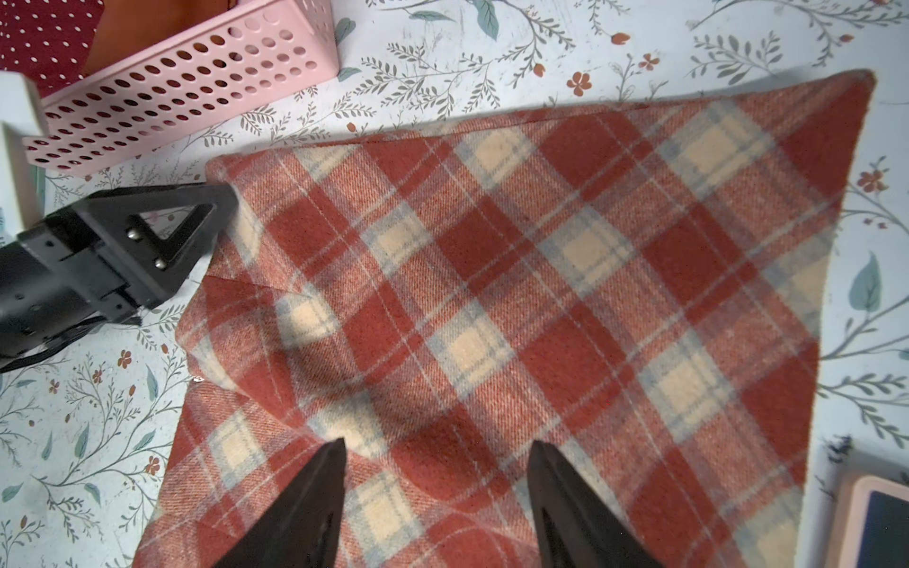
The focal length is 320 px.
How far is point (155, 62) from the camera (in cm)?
22.9
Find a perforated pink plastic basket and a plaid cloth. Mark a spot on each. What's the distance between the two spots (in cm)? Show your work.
Perforated pink plastic basket: at (260, 52), depth ≈ 23.6 cm
Plaid cloth: at (554, 275), depth ≈ 22.0 cm
Difference in the image plane ≈ 26.2 cm
Depth difference = 23.6 − 22.0 = 1.6 cm
Distance = √(difference in the image plane² + depth difference²) = √(26.2² + 1.6²) = 26.2 cm
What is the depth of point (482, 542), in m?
0.206
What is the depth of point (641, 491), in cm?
19.2
